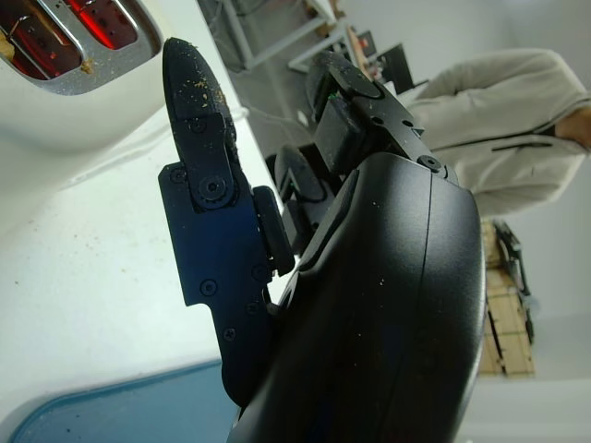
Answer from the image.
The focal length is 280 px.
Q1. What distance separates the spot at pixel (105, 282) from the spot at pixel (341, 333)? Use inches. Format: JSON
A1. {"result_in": 9.8}

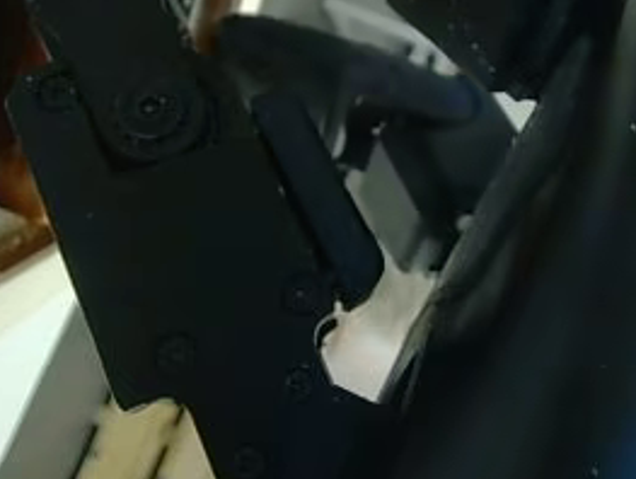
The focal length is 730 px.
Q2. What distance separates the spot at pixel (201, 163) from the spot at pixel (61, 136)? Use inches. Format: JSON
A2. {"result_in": 0.6}

